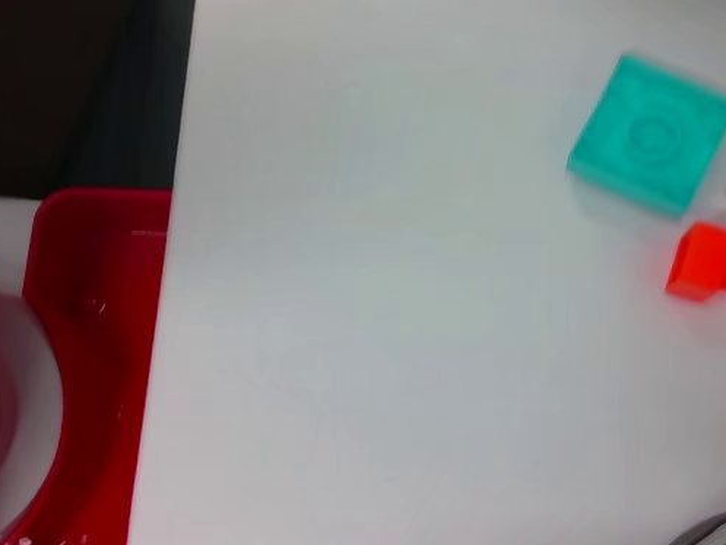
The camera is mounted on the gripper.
1. From this vantage point, how far off is the surface at (545, 139), in inches?
~9.2 in
2. Need depth of the surface at (330, 458) from the camera. Report lengths in inches.
~8.8 in
3. Give me the range from the camera to the surface at (335, 310). Report lengths in inches.
~9.1 in
4. Any idea how far the surface at (601, 347) is from the surface at (357, 314), in inches?
~2.5 in
